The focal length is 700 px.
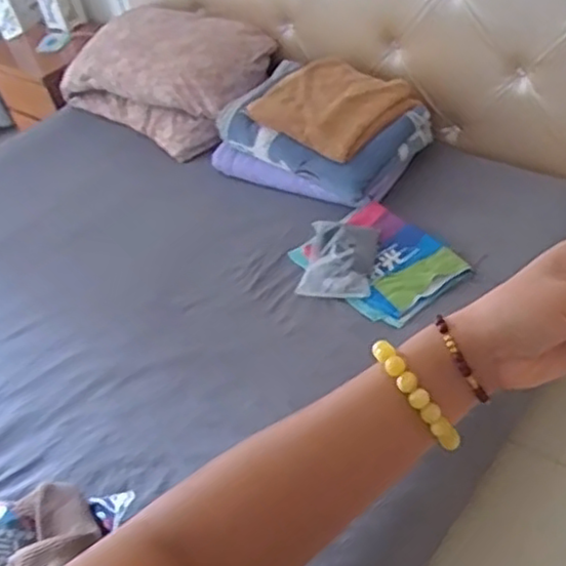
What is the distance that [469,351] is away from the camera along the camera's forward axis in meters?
0.40

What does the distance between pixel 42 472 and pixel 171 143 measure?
3.523 ft

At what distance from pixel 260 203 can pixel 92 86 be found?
2.615 ft

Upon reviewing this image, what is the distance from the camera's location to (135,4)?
2469 mm

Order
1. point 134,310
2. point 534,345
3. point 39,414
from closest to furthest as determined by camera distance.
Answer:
point 534,345, point 39,414, point 134,310

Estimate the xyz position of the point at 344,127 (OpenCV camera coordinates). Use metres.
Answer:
(0.157, -0.386, 1.752)

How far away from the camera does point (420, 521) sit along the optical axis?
1243mm

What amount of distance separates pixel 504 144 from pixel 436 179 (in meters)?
0.22

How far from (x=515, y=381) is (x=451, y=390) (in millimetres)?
40

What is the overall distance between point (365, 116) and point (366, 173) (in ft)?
0.48

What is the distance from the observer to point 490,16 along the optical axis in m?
1.60

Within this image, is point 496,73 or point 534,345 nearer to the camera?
point 534,345

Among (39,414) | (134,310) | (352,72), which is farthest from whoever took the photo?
(352,72)

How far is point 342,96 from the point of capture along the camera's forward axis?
1.83 metres

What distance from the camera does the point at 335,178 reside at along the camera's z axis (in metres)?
1.78

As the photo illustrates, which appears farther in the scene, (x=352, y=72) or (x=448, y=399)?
(x=352, y=72)

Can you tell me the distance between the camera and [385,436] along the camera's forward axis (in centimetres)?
40.6

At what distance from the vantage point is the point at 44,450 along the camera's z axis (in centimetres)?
148.4

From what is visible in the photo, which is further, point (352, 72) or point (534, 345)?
point (352, 72)

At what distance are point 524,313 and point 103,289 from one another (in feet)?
4.96

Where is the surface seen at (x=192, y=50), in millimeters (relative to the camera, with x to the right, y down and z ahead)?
(-243, -651, 2053)

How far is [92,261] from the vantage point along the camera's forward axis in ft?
6.27

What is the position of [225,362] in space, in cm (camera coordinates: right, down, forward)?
(-12.1, 17.6, 157.4)
